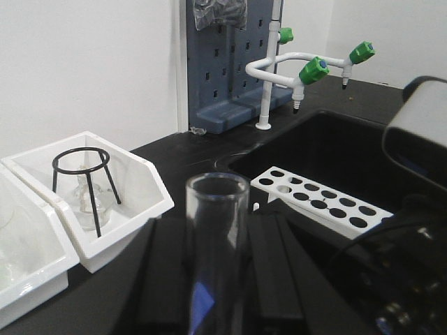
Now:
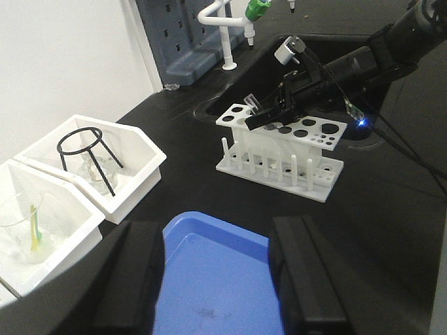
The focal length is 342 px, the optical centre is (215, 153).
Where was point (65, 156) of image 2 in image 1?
[59, 174]
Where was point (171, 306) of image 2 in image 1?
out of view
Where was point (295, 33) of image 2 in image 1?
[336, 111]
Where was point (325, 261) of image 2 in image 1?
on the gripper
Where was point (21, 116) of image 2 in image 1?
[27, 117]
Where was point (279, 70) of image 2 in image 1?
[311, 144]
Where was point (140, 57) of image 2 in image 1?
[174, 92]
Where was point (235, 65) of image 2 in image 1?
[269, 126]
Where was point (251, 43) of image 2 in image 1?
[296, 107]
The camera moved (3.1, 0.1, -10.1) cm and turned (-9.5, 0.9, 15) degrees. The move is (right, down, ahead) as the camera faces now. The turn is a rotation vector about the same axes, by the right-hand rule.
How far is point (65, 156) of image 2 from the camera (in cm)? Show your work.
Match in image 1: (59, 174)
Lens distortion: small
With the camera's turn undone = (59, 174) rotated by (9.5, -0.9, -15) degrees = (57, 158)
Parallax in x = 57 - 65 = -8 px, too small to triangulate
Depth ≈ 62.8 cm
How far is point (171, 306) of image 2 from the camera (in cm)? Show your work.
Match in image 1: out of view, so can't triangulate
Depth ≈ 47.4 cm
